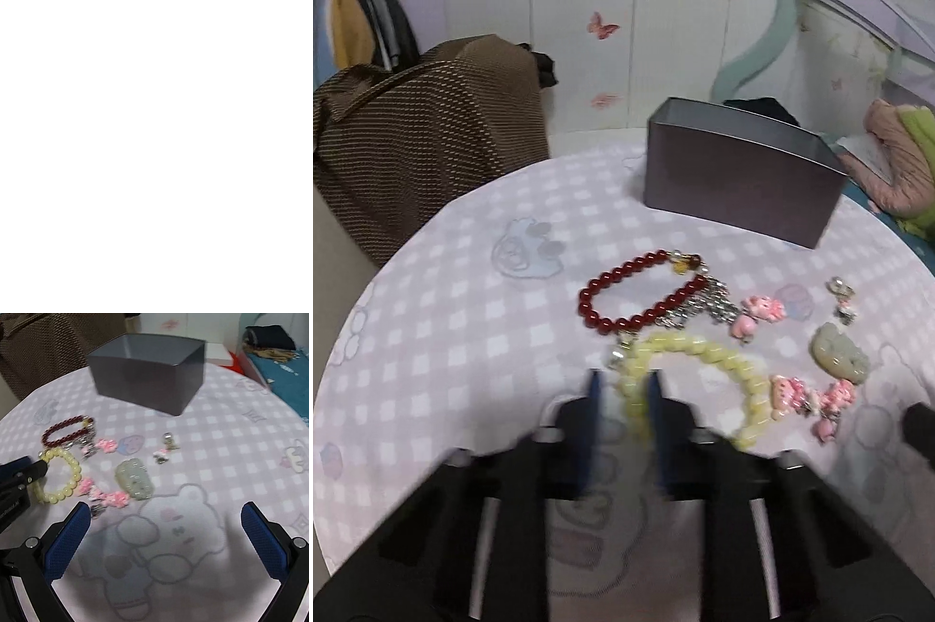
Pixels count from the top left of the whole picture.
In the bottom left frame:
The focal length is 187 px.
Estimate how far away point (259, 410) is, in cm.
22.4
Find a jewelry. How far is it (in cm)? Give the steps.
Position in the image: (132, 478)
Edges: (120, 487), (148, 473)
Span in pixels = sqrt((148 - 120)^2 + (487 - 473)^2) = 31 px
Real span: about 2.9 cm
Depth = focal length * real span / span in pixels = 187 * 2.9 / 31 = 17.5 cm
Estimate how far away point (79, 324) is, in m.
0.50
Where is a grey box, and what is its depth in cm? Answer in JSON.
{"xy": [148, 372], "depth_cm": 19.0}
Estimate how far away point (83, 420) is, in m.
0.23
